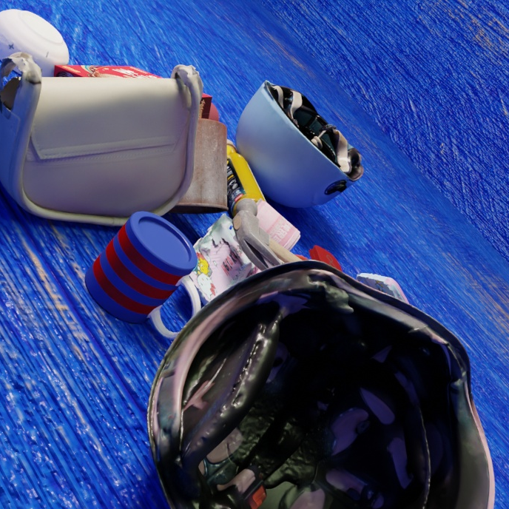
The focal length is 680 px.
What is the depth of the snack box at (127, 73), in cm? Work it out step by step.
Endpoints: (55, 65), (218, 111)
True span ≈ 22.1 cm
Apparent span = √((218 − 55)² + (111 − 65)²) = 169 px
Distance = focal length × true span ÷ apparent span = 680 × 22.1 ÷ 169 = 88.9 cm
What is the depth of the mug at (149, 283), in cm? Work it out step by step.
Endpoints: (110, 240), (199, 310)
True span ≈ 10.6 cm
Apparent span = √((199 − 110)² + (310 − 240)²) = 113 px
Distance = focal length × true span ÷ apparent span = 680 × 10.6 ÷ 113 = 63.8 cm
